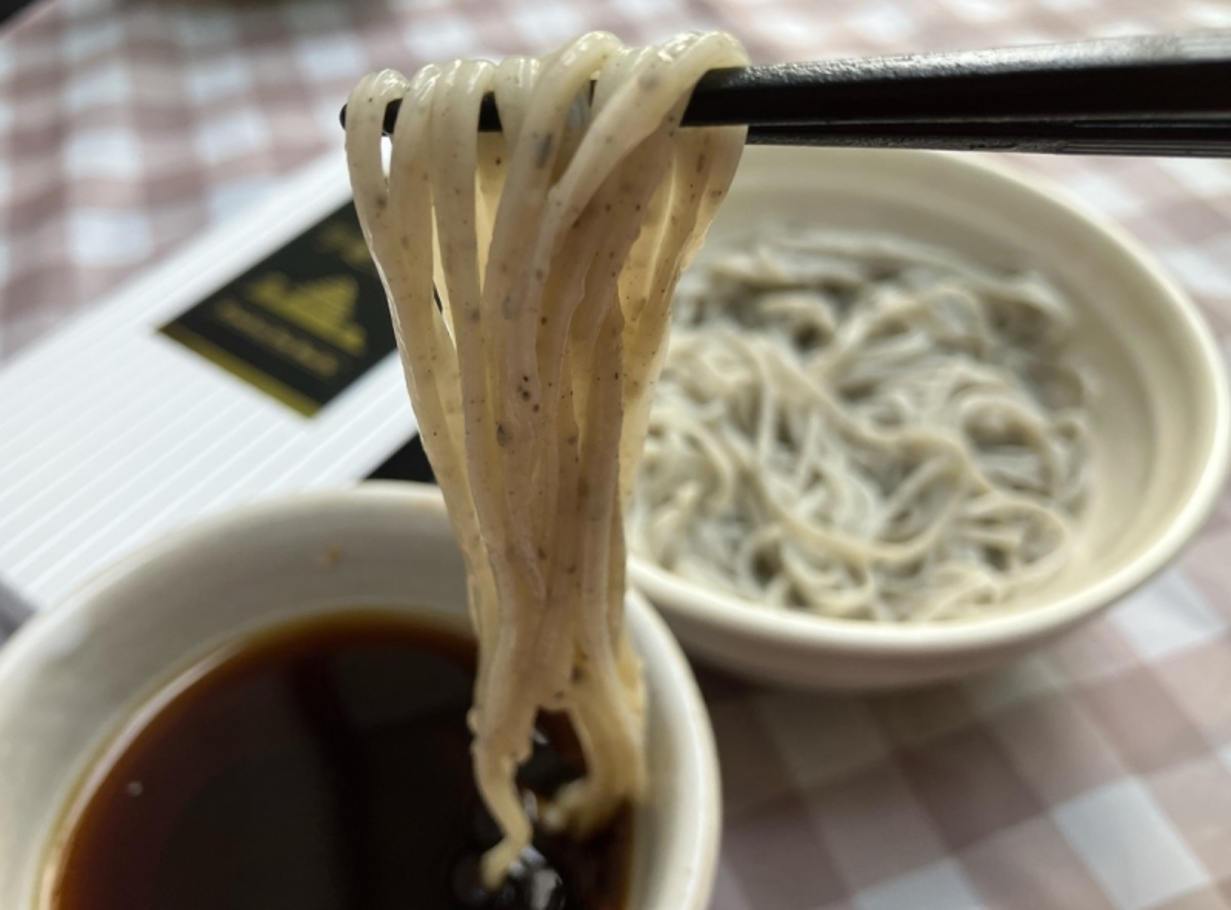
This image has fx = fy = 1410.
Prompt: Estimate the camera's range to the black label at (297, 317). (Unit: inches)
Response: 11.9 in.

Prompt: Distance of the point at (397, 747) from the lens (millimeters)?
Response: 230 mm.

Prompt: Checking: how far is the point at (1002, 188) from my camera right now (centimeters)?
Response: 32.1 cm.

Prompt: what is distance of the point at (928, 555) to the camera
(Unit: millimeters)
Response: 287 mm.

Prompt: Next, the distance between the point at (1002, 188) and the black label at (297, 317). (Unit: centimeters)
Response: 16.0 cm.

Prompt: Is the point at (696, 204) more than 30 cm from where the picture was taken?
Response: No.

